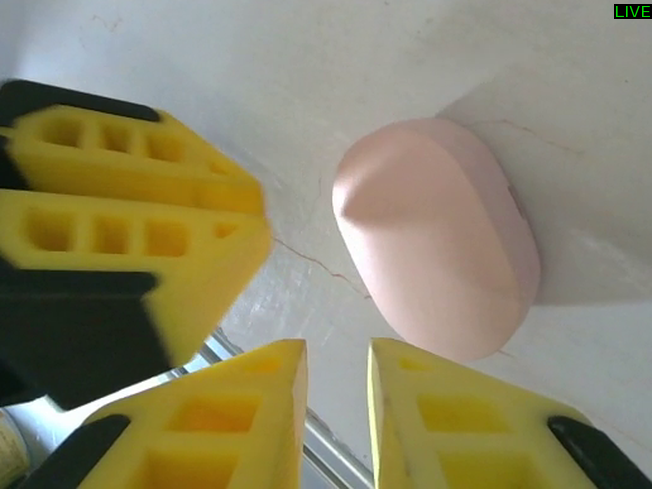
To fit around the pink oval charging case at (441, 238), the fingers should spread 4.2 centimeters.
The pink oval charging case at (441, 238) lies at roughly 11.0 centimeters from the camera.
